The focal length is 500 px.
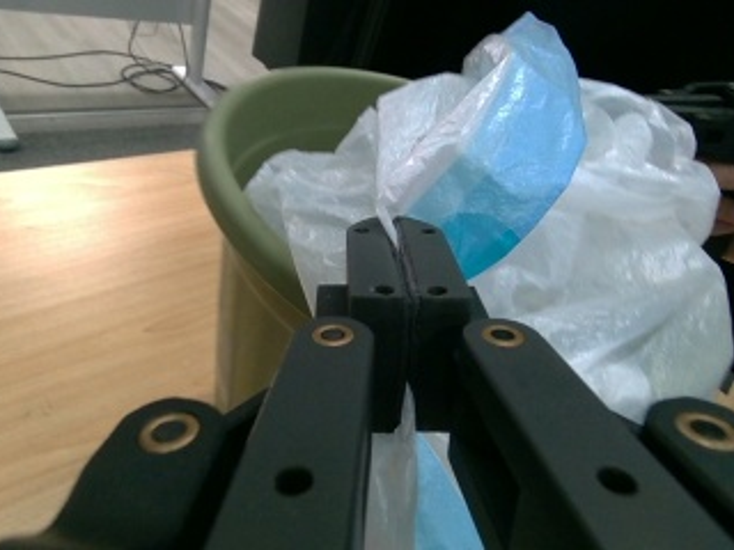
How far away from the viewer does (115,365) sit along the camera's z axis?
0.31 meters

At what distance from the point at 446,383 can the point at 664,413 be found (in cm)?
3.5

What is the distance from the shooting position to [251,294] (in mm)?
167

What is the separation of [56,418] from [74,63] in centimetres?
203.2

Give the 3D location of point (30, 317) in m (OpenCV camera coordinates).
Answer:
(-0.220, 0.028, 0.320)

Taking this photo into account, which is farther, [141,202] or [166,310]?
[141,202]

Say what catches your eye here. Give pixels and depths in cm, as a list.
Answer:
- green bin (269, 127): 23.7 cm

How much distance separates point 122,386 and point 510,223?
0.27 metres

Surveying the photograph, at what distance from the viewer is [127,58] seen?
6.607 ft

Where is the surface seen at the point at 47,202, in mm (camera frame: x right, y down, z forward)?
(-263, -59, 402)

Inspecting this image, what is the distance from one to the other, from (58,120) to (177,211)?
55.93 inches

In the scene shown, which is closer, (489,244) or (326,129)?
(489,244)

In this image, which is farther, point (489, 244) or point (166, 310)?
point (166, 310)

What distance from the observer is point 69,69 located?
1.80 m

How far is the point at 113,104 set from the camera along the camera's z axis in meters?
1.72

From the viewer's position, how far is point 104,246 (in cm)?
38.6

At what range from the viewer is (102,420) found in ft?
0.94

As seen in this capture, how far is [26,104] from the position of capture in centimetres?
156.0
